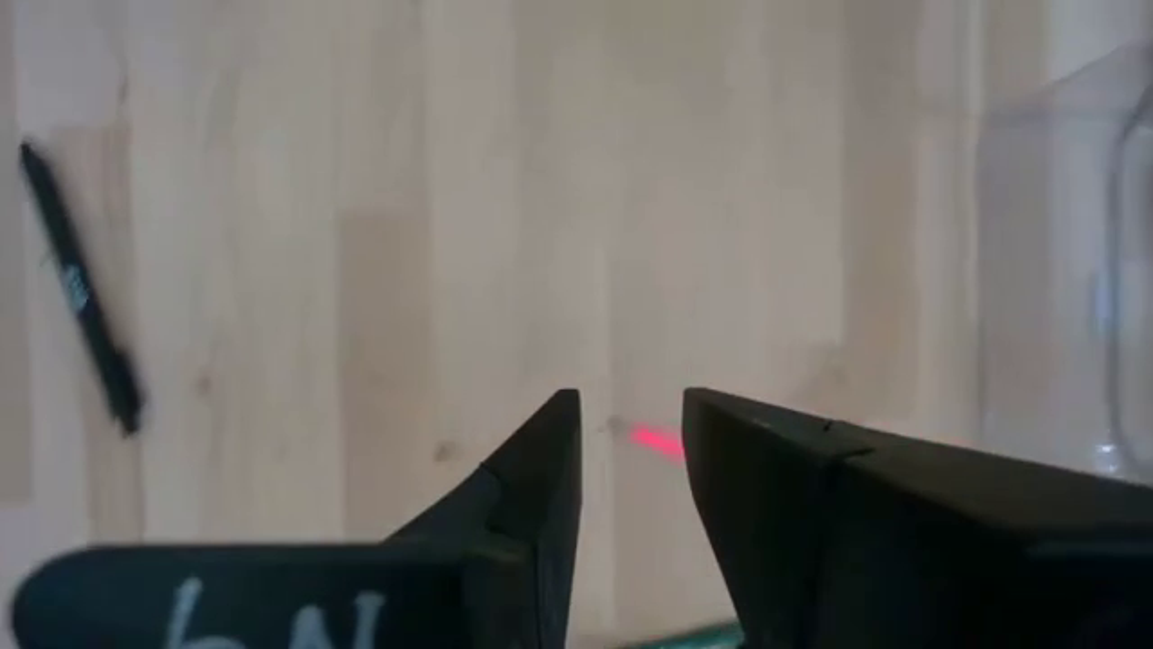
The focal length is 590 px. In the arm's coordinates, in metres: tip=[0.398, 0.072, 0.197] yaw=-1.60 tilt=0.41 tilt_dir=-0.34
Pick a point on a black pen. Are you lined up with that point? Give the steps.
Black pen: pixel (110, 359)
Going straight down, the gripper lands at: (539, 371)
Error right in the image ≈ -0.207 m
Error up in the image ≈ 0.006 m
Image right, in the arm's axes = (cos(yaw), sin(yaw)) = (cos(-1.60), sin(-1.60)) = (-0.029, -1.000)
Image up, in the arm's axes = (-sin(yaw), cos(yaw)) = (1.000, -0.029)
Move = error right × image right + error up × image up = -0.207 × (-0.029, -1.000) + 0.006 × (1.000, -0.029) = (0.012, 0.207) m
New position = tip + move = (0.398, 0.072) + (0.012, 0.207) = (0.410, 0.279) m
Length of the move = √(0.012² + 0.207²) = 0.207 m
Lined up (within 0.02 m)? 0.207 ≥ 0.02, so no
